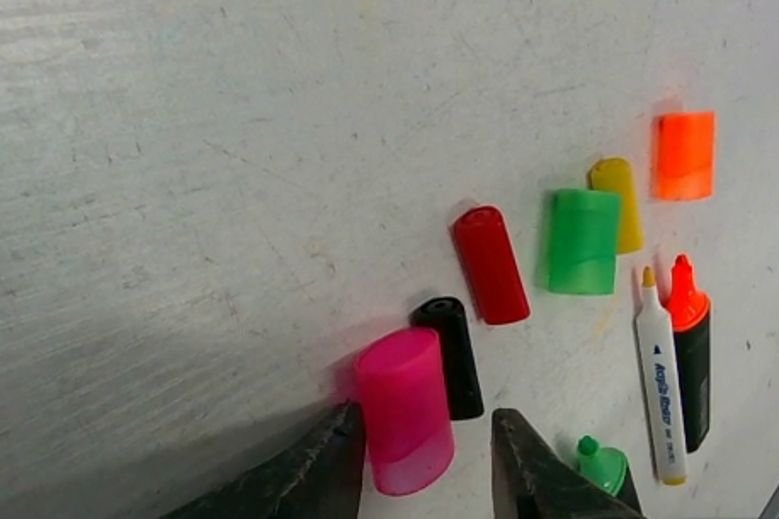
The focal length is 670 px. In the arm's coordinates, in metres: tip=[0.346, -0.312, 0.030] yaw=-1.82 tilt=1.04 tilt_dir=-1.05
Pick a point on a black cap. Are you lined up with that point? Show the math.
Black cap: at (453, 354)
Where the gripper would land, going straight down: (424, 421)
Gap right in the image ≈ 0.017 m
Gap up in the image ≈ 0.011 m
Image right, in the arm's axes = (cos(yaw), sin(yaw)) = (cos(-1.82), sin(-1.82)) = (-0.247, -0.969)
Image up, in the arm's axes = (-sin(yaw), cos(yaw)) = (0.969, -0.247)
Move = gap right · image right + gap up · image up = 0.017 · (-0.247, -0.969) + 0.011 · (0.969, -0.247) = (0.006, -0.019) m
New position = tip + move = (0.346, -0.312) + (0.006, -0.019) = (0.352, -0.331) m
Distance to move = √(0.006² + (-0.019)²) = 0.01992 m
Lined up (within 0.02 m)? 0.01992 < 0.02, so yes
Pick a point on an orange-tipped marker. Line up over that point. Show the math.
Orange-tipped marker: at (691, 358)
Where the gripper would land, going straight down: (424, 421)
Gap right in the image ≈ 0.158 m
Gap up in the image ≈ -0.017 m (measured parallel to the ground, though from here the point appears above the landing spot)
Image right, in the arm's axes = (cos(yaw), sin(yaw)) = (cos(-1.82), sin(-1.82)) = (-0.247, -0.969)
Image up, in the arm's axes = (-sin(yaw), cos(yaw)) = (0.969, -0.247)
Move = gap right · image right + gap up · image up = 0.158 · (-0.247, -0.969) + (-0.017) · (0.969, -0.247) = (-0.055, -0.149) m
New position = tip + move = (0.346, -0.312) + (-0.055, -0.149) = (0.291, -0.461) m
Distance to move = √((-0.055)² + (-0.149)²) = 0.159 m
Lined up before moving (within 0.02 m)? 0.159 ≥ 0.02, so no
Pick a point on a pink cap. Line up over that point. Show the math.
Pink cap: at (403, 409)
Where the gripper would land, going straight down: (424, 421)
Gap right in the image ≈ -0.006 m
Gap up in the image ≈ 0.005 m
Image right, in the arm's axes = (cos(yaw), sin(yaw)) = (cos(-1.82), sin(-1.82)) = (-0.247, -0.969)
Image up, in the arm's axes = (-sin(yaw), cos(yaw)) = (0.969, -0.247)
Move = gap right · image right + gap up · image up = -0.006 · (-0.247, -0.969) + 0.005 · (0.969, -0.247) = (0.006, 0.005) m
New position = tip + move = (0.346, -0.312) + (0.006, 0.005) = (0.352, -0.307) m
Distance to move = √(0.006² + 0.005²) = 0.008 m
Lined up before moving (within 0.02 m)? 0.008 < 0.02, so yes
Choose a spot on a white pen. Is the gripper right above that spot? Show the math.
White pen: at (657, 378)
Where the gripper would land, going straight down: (424, 421)
Gap right in the image ≈ 0.144 m
Gap up in the image ≈ -0.023 m (measured parallel to the ground, though from here the point appears above the landing spot)
Image right, in the arm's axes = (cos(yaw), sin(yaw)) = (cos(-1.82), sin(-1.82)) = (-0.247, -0.969)
Image up, in the arm's axes = (-sin(yaw), cos(yaw)) = (0.969, -0.247)
Move = gap right · image right + gap up · image up = 0.144 · (-0.247, -0.969) + (-0.023) · (0.969, -0.247) = (-0.058, -0.134) m
New position = tip + move = (0.346, -0.312) + (-0.058, -0.134) = (0.288, -0.446) m
Distance to move = √((-0.058)² + (-0.134)²) = 0.146 m
Lined up (within 0.02 m)? 0.146 ≥ 0.02, so no
